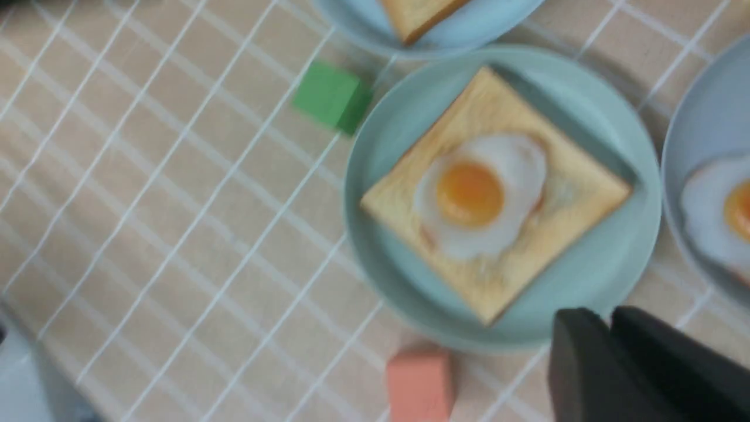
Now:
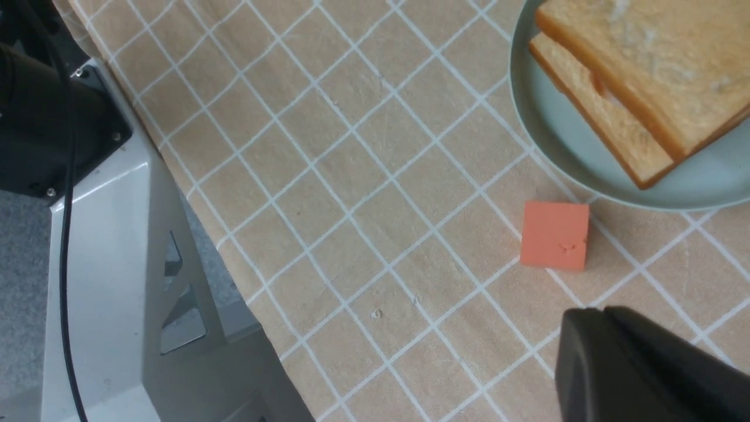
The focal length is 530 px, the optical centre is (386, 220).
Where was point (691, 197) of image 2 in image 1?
[532, 324]
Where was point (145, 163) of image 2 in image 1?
[27, 356]
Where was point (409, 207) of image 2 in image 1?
[288, 365]
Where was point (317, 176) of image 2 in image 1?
[196, 346]
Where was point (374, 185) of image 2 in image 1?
[252, 348]
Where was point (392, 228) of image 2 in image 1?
[277, 389]
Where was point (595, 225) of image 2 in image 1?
[457, 358]
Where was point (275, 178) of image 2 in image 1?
[157, 354]
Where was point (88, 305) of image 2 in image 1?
out of view
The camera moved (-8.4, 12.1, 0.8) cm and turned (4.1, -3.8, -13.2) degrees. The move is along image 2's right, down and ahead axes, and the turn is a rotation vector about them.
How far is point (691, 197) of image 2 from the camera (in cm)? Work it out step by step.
Same point in image 1: (532, 324)
Lens distortion: small
Without the rotation = (532, 324) rotated by (-4.1, 3.8, 13.2) degrees = (540, 402)
Disparity in y = 402 - 197 = 205 px
Pixels from centre = 402 - 220 = 182 px
Depth = (focal length * move down - pixels from centre * move ahead) / disparity = (530 * 12.1 - 182 * 0.8) / 205 = (6413 - 145.6) / 205 = 6267.4 / 205 = 30.6 cm
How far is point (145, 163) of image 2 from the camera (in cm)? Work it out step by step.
Same point in image 1: (27, 356)
Lens distortion: small
Without the rotation = (27, 356) rotated by (-4.1, 3.8, 13.2) degrees = (46, 310)
Disparity in y = 310 - 163 = 147 px
Pixels from centre = 310 - 220 = 90 px
Depth = (focal length * move down - pixels from centre * move ahead) / disparity = (530 * 12.1 - 90 * 0.8) / 147 = (6413 - 72) / 147 = 6341 / 147 = 43.1 cm
